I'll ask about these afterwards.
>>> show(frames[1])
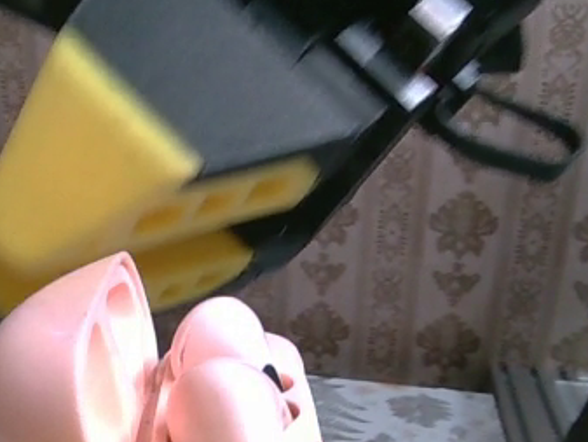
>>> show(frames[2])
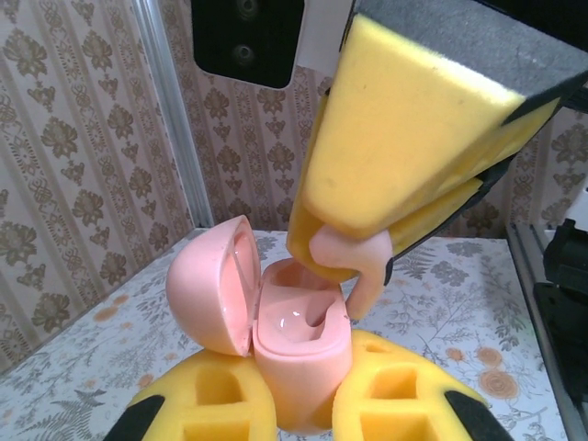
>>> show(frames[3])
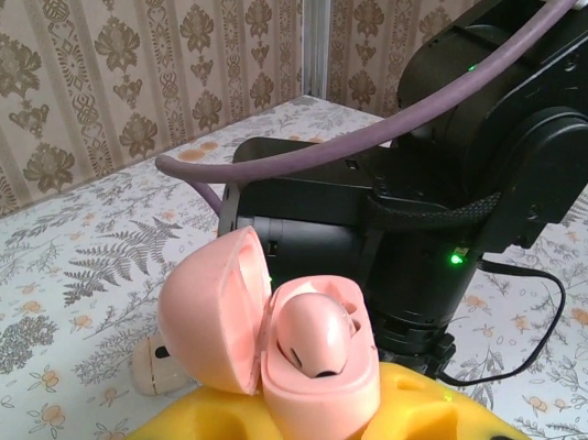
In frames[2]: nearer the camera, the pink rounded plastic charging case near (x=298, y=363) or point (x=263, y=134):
the pink rounded plastic charging case near (x=298, y=363)
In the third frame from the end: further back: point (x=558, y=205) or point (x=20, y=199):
point (x=558, y=205)
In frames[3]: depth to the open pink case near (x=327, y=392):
0.063 m
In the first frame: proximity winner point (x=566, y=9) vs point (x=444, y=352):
point (x=566, y=9)
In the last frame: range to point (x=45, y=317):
0.414 m
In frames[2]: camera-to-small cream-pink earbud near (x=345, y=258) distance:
0.072 m
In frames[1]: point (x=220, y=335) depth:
0.083 m
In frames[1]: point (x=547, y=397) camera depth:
0.700 m
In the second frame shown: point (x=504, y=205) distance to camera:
0.701 m
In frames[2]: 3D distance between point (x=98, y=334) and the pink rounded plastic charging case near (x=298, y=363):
0.626 m
